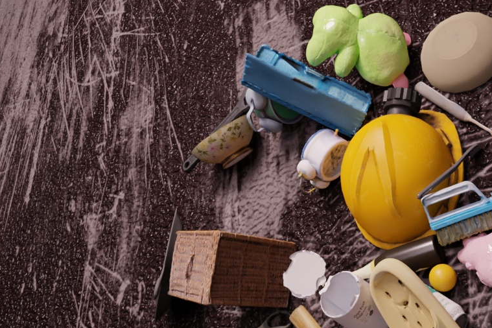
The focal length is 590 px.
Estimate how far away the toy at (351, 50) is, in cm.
107.5
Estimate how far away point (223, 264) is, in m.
0.944
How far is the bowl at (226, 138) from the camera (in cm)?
120.4
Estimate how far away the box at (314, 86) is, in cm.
105.1
